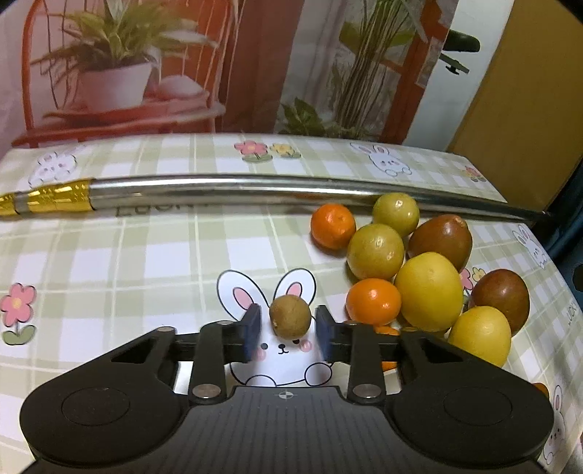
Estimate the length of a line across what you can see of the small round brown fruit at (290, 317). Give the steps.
Actual size: about 2.6 cm
Edges: (284, 295), (297, 338)
Size in pixels = sqrt((297 - 284)^2 + (338 - 295)^2) = 45 px
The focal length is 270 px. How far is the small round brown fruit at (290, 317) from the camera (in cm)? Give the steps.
Distance = focal length * actual size / size in pixels = 270 * 2.6 / 45 = 15.6 cm
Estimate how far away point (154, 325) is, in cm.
15.6
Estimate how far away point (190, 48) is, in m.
0.351
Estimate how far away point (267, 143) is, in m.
0.334
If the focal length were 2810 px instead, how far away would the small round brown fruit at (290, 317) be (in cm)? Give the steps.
Distance = focal length * actual size / size in pixels = 2810 * 2.6 / 45 = 162.4 cm
